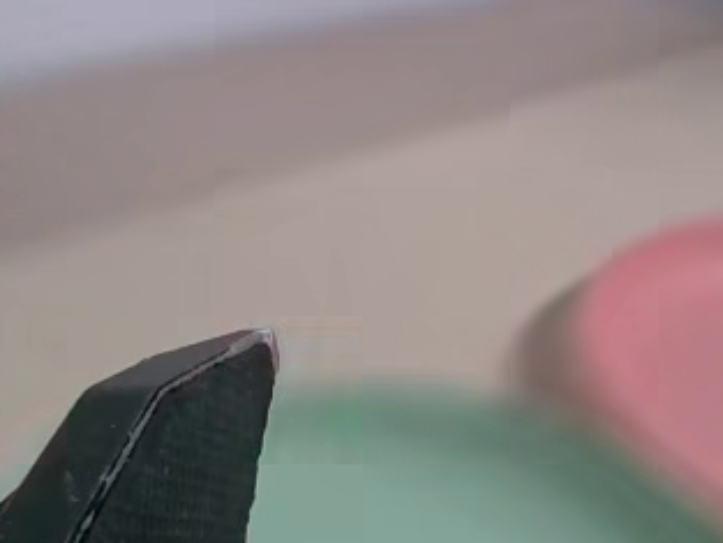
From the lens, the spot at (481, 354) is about 12.0 in away.
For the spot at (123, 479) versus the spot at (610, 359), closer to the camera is the spot at (123, 479).
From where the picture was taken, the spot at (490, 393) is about 11.3 in away.
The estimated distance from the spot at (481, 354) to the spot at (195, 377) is 9.0 in.
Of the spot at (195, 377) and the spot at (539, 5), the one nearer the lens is the spot at (195, 377).
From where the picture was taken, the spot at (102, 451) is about 2.8 in away.
